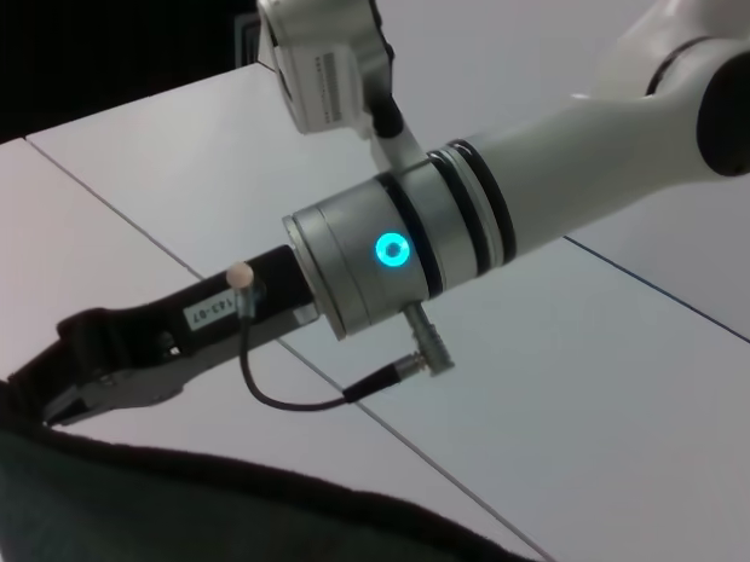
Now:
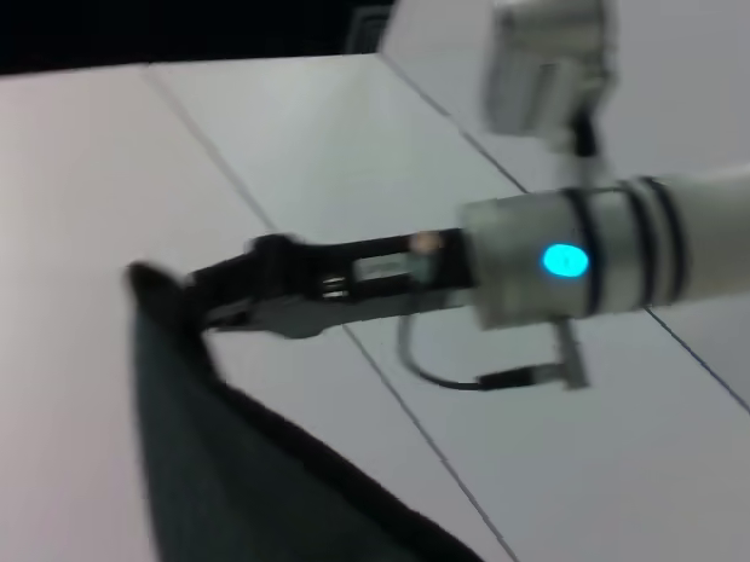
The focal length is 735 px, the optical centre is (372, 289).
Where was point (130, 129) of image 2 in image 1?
[19, 202]
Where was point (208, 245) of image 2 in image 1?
[127, 299]
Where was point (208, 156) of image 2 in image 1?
[107, 208]
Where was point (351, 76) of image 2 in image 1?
[235, 91]
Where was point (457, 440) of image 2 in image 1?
[421, 427]
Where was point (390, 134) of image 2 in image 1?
[287, 140]
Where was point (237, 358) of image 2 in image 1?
[182, 405]
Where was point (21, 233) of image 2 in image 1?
out of view
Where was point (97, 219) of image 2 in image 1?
[5, 302]
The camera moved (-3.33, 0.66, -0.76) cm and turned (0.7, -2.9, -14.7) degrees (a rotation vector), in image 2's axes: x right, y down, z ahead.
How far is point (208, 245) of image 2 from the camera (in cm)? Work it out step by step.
Match in image 1: (127, 299)
Lens distortion: small
With the camera's turn undone = (127, 299) rotated by (-0.7, 2.9, 14.7) degrees = (172, 251)
Disparity in x = 172 - 208 = -36 px
Pixels from centre = 172 - 372 = -200 px
Depth = (focal length × move right - pixels from centre × move ahead) / disparity = (735 × (-3.33) - (-200) × (-0.76)) / (-36) = (-2447.55 - 152) / (-36) = -2599.55 / (-36) = 72.2 cm
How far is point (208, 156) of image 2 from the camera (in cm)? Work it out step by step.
Match in image 1: (107, 208)
Lens distortion: small
With the camera's turn undone = (107, 208) rotated by (-0.7, 2.9, 14.7) degrees = (176, 159)
Disparity in x = 176 - 208 = -32 px
Pixels from centre = 176 - 372 = -196 px
Depth = (focal length × move right - pixels from centre × move ahead) / disparity = (735 × (-3.33) - (-196) × (-0.76)) / (-32) = (-2447.55 - 148.96) / (-32) = -2596.51 / (-32) = 81.1 cm
